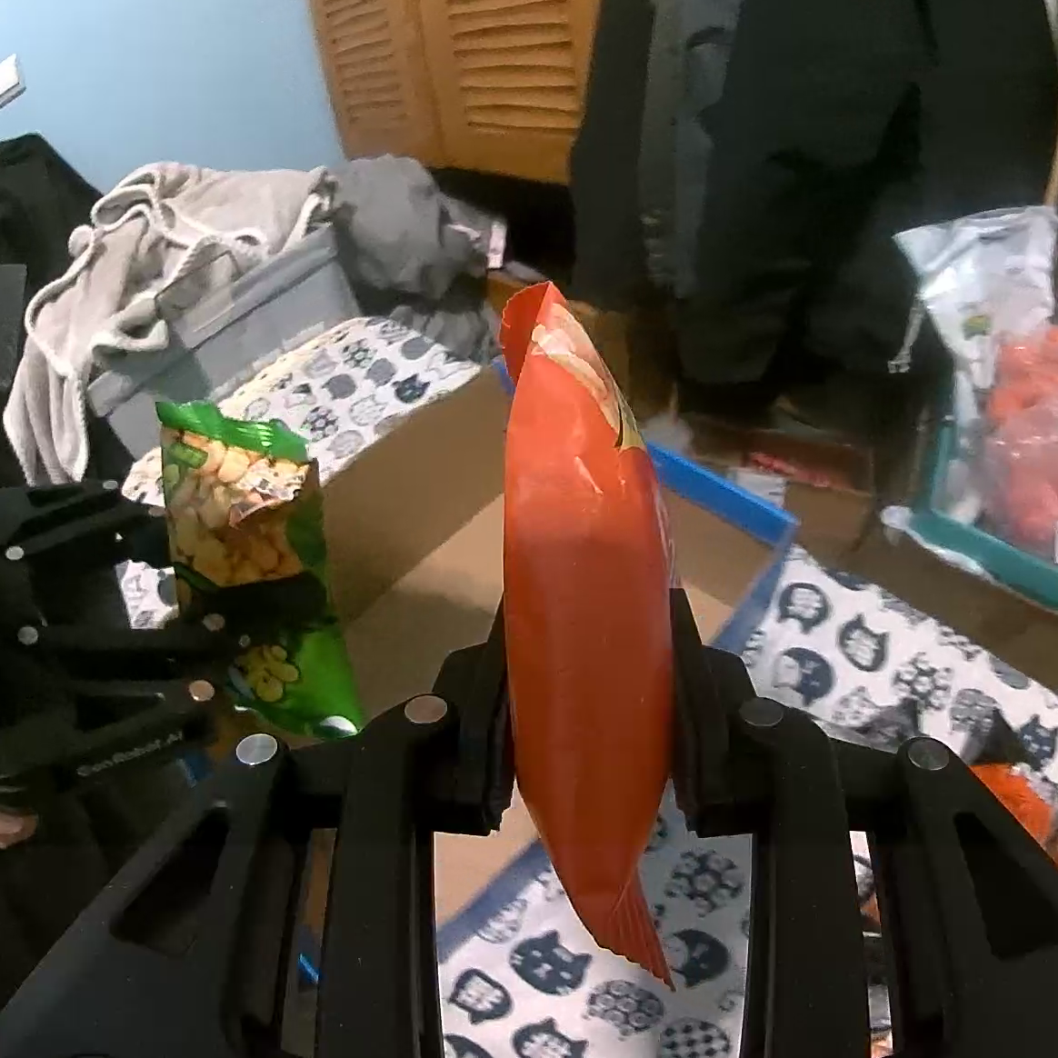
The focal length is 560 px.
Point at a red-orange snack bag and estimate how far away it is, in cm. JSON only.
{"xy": [584, 536], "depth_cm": 8.4}
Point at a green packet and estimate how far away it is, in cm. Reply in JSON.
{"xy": [242, 487], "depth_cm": 14.4}
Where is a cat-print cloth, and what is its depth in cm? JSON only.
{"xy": [368, 372], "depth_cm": 56.4}
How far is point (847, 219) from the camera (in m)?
0.46
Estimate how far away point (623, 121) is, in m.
0.52
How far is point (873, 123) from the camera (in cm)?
37.2
